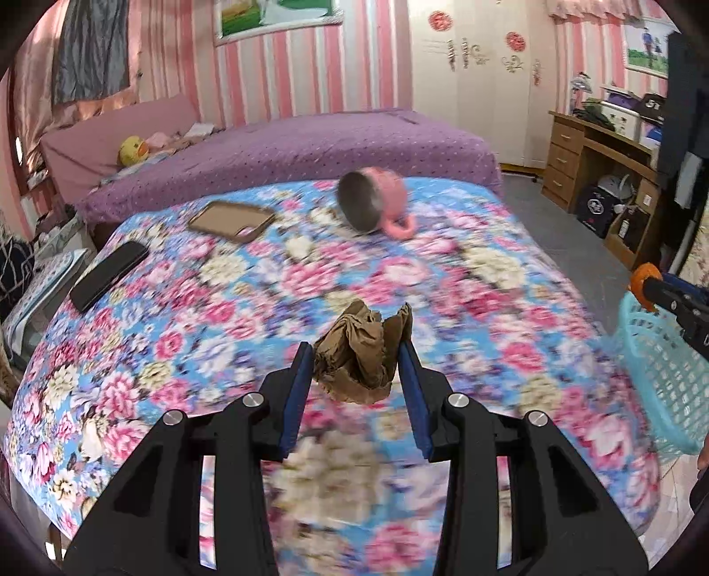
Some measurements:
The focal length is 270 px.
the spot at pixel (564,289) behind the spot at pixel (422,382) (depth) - 13.9 centimetres
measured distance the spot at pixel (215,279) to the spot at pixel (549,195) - 241.6 centimetres
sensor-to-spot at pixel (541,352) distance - 17.4 centimetres
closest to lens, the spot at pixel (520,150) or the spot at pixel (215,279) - the spot at pixel (215,279)
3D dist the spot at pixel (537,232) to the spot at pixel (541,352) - 151.5 centimetres
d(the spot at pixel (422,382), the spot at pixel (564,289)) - 24.0 centimetres
